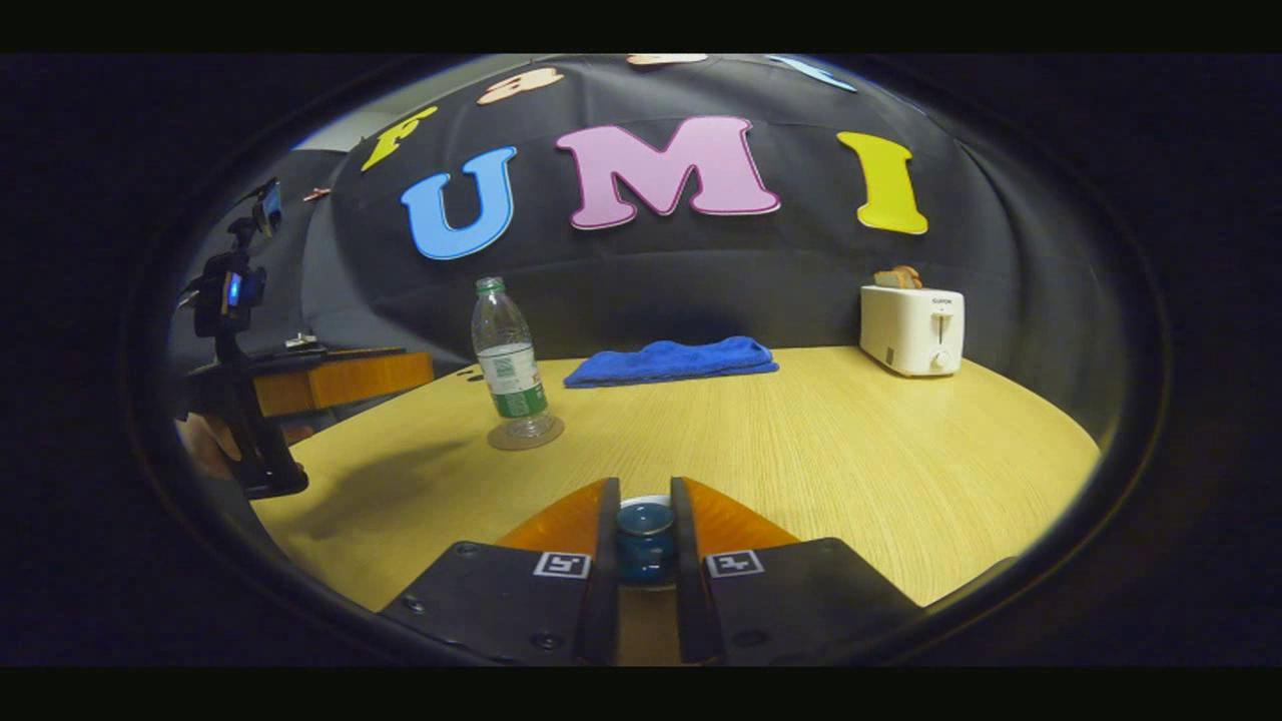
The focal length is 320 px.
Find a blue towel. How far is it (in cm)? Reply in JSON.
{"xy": [671, 361], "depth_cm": 54.8}
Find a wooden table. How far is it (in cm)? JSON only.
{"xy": [851, 461], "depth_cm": 23.4}
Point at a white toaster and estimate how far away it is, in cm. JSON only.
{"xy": [911, 328], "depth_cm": 33.7}
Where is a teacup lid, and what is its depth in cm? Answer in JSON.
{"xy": [645, 539], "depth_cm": 9.8}
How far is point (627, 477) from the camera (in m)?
0.273
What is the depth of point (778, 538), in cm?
8.3
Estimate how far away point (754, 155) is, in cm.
42.9
